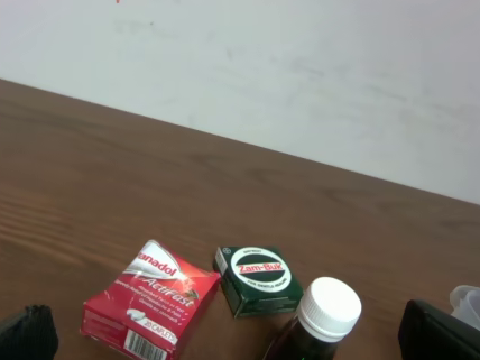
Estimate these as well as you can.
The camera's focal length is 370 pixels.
(1) If the dark bottle at <313, 333> were nudged slightly to the right from the camera's view, would the dark bottle at <313, 333> and the red packet at <151, 307> end up further apart or closer together? Answer in JSON.
Solution: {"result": "further apart"}
(2) With image x growing to the right, if the target is the dark bottle at <313, 333> and the gripper is at the red packet at <151, 307>, is the error (target x minus gripper x) positive or negative? Answer in JSON.
Solution: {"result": "positive"}
